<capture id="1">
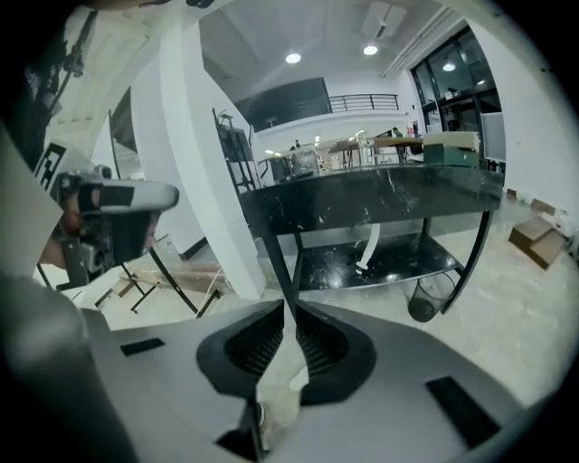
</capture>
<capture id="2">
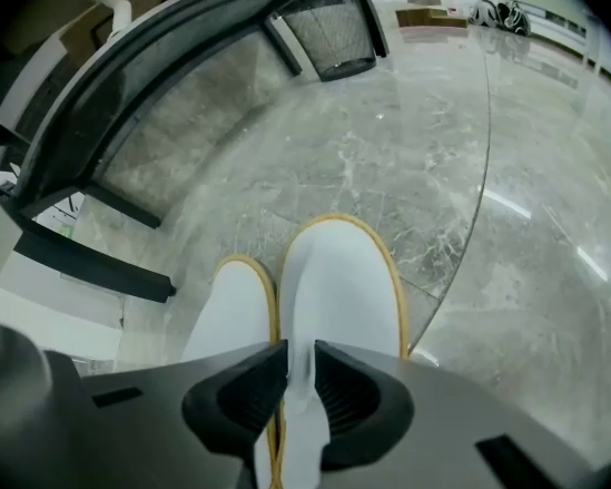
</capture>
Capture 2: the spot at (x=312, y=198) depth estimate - 19.5cm
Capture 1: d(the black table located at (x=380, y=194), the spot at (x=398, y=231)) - 80.5cm
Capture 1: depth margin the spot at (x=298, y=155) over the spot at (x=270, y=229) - 240.0cm
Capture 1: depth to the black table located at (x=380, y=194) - 31.1cm
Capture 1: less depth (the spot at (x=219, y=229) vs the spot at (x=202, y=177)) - The spot at (x=202, y=177)
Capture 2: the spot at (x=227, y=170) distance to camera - 36.1cm
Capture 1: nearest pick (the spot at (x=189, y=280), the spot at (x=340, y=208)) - The spot at (x=340, y=208)
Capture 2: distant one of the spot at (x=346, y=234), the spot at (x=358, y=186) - The spot at (x=358, y=186)
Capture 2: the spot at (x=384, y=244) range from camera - 13.5cm
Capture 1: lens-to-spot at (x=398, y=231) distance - 86.4cm
